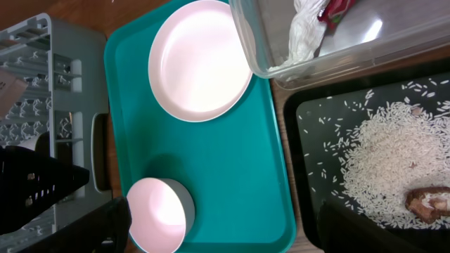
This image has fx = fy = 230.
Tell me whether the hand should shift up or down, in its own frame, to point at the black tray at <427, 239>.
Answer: For pointing at the black tray at <427, 239>, the required vertical shift in the gripper's frame is down.
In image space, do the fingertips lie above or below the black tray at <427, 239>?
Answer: The fingertips appear above the black tray at <427, 239> in the frame.
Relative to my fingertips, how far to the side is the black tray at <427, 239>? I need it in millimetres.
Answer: Around 221 millimetres right.
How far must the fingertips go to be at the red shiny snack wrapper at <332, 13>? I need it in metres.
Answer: About 0.26 metres from the red shiny snack wrapper at <332, 13>.
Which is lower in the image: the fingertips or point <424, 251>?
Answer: In the image, point <424, 251> appears lower than the fingertips.
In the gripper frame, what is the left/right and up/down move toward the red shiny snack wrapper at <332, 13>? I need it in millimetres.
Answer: To center the red shiny snack wrapper at <332, 13> on the tool axis, the gripper moves 123 millimetres right and 80 millimetres up.
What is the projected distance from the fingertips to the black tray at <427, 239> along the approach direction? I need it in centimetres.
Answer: Something like 10 centimetres.
